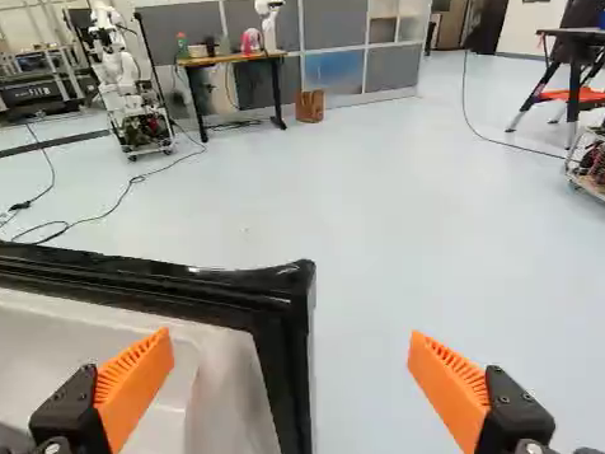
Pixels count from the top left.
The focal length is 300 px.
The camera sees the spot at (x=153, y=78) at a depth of 123.9 in.
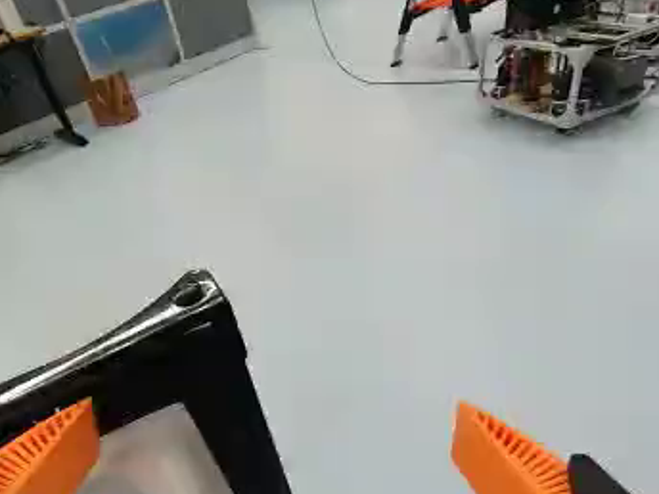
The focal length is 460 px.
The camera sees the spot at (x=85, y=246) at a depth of 77.5 in.
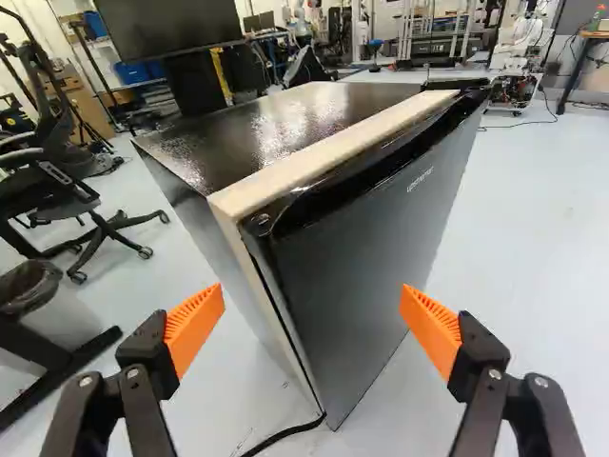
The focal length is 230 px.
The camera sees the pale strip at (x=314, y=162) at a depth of 8.8 in.
